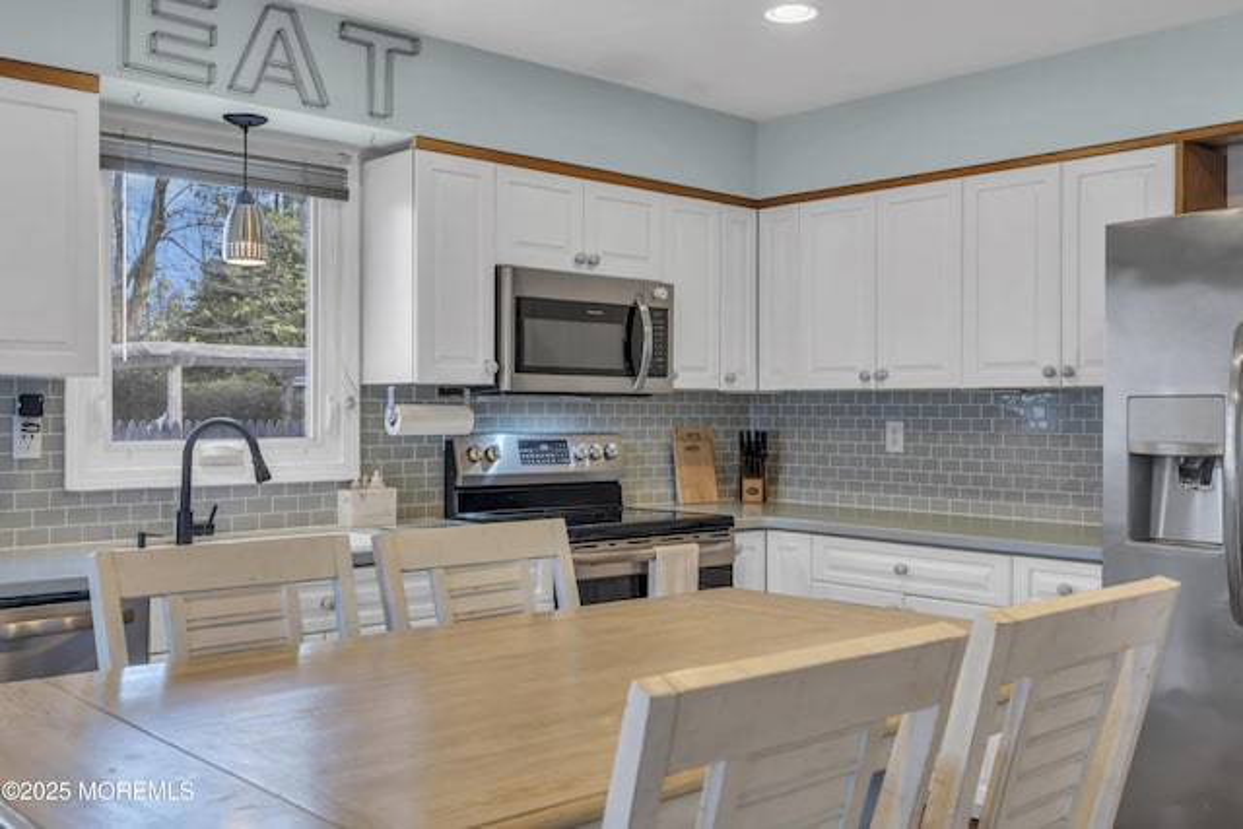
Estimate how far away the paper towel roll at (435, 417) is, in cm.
414.1
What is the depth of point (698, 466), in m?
5.17
